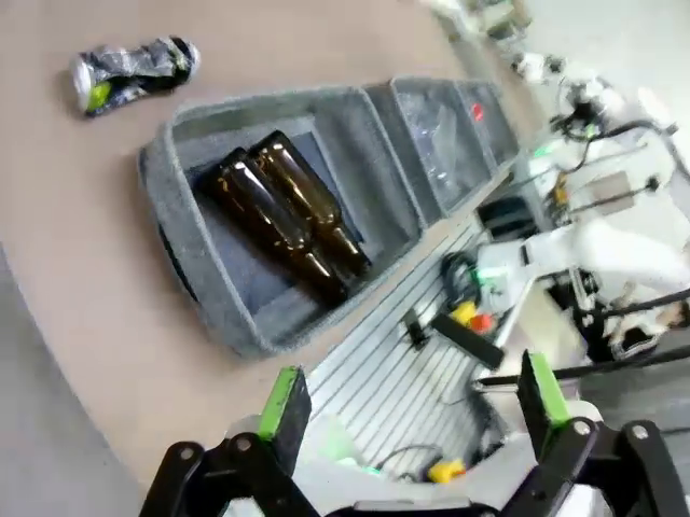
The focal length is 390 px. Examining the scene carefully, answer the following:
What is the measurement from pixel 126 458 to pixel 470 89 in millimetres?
1051

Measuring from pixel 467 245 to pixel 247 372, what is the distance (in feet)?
2.789

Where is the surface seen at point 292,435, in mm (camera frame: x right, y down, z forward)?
(-17, 54, 115)

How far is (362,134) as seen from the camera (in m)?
0.482

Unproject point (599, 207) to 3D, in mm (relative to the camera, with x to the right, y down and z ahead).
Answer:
(1809, -408, 2357)

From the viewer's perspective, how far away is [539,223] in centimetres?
194.3

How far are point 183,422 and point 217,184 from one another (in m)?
0.218

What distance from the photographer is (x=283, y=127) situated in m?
0.456

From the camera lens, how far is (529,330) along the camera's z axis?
1.067 metres

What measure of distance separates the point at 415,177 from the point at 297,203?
0.194m

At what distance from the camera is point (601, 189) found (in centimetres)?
229.2

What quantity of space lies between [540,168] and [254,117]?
197.8 centimetres

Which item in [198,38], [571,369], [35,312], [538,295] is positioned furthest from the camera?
[538,295]

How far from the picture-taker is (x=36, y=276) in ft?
0.791

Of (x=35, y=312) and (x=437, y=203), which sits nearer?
(x=35, y=312)

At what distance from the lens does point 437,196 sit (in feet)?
1.701

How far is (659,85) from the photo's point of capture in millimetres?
2235

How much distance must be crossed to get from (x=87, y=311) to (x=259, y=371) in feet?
0.575

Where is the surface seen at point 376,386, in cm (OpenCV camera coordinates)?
(5.7, 22.4, 69.6)

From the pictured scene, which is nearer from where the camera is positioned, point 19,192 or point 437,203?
point 19,192

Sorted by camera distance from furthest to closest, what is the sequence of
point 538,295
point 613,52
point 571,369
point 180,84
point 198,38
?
point 613,52, point 538,295, point 571,369, point 198,38, point 180,84

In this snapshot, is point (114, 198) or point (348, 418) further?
point (348, 418)

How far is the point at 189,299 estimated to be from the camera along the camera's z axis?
340 mm
